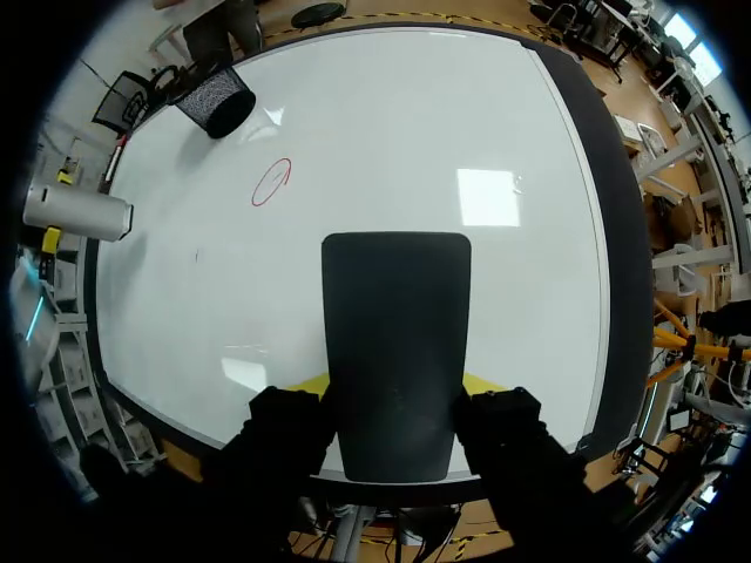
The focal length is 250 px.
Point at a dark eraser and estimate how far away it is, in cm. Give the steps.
Position in the image: (397, 352)
Edge pixels: (327, 357), (465, 357)
Apparent size = 465 - 327 = 138 px
Real size ≈ 4.9 cm
Depth = focal length * real size / apparent size = 250 * 4.9 / 138 = 8.9 cm
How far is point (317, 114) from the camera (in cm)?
21.6
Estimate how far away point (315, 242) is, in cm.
20.8
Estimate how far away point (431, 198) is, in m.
0.204
